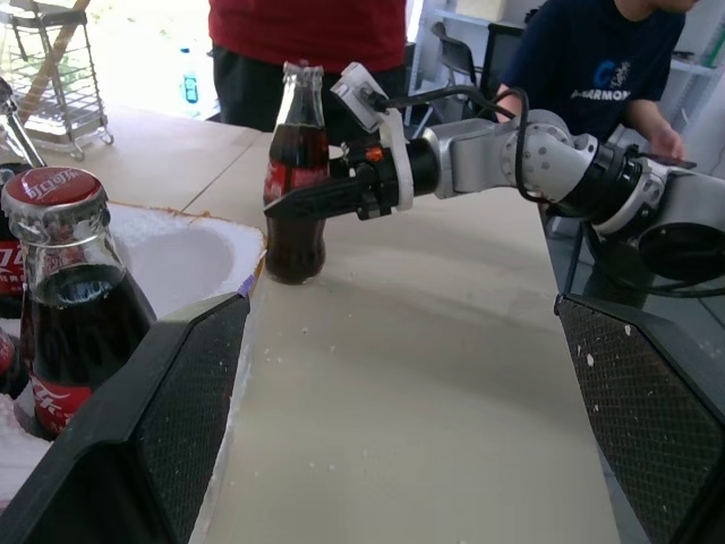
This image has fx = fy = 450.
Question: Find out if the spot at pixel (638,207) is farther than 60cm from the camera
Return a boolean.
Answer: False

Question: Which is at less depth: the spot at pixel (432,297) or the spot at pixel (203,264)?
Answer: spot at pixel (203,264)

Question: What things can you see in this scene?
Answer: There are cola bottles, a white foam container, a robot arm, a table, two people, a wire cart and some chairs.

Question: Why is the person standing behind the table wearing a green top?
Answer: The top is actually red.

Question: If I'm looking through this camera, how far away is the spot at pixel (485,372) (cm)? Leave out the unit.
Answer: 34.6

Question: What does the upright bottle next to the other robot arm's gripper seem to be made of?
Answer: Clear glass

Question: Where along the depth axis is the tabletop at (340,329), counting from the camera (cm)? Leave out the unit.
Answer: 36.2

